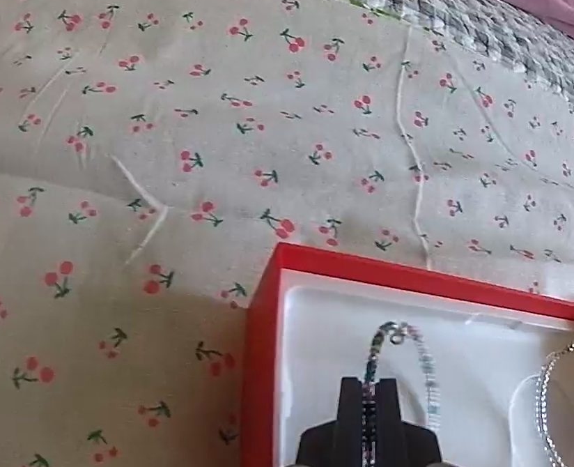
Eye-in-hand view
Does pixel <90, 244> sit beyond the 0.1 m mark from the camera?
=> yep
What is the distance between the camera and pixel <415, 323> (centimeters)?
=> ~16.0 cm
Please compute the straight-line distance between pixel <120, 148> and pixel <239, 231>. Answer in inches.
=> ~2.8 in
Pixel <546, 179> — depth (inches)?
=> ~11.3 in
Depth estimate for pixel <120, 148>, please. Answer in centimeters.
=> ~19.4 cm
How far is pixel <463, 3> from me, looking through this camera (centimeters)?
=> ~36.0 cm
